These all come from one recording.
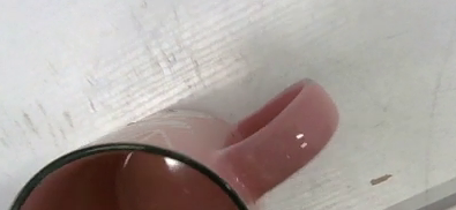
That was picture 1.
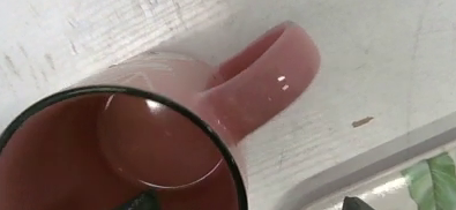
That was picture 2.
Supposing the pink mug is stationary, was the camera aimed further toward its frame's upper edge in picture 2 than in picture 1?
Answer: no
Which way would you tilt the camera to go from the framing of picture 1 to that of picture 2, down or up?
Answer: down
